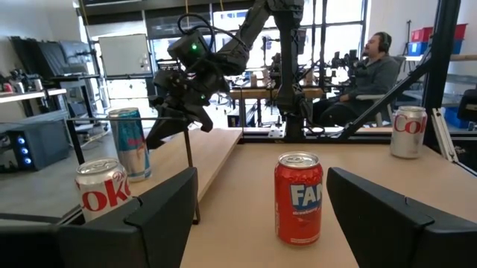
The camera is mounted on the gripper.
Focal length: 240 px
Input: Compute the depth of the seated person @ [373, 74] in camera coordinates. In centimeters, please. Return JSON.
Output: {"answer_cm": 194}
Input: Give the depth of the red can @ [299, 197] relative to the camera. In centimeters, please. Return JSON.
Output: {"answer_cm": 31}
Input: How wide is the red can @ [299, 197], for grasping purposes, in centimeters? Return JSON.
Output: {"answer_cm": 6}
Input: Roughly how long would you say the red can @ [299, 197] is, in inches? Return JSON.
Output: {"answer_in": 5}
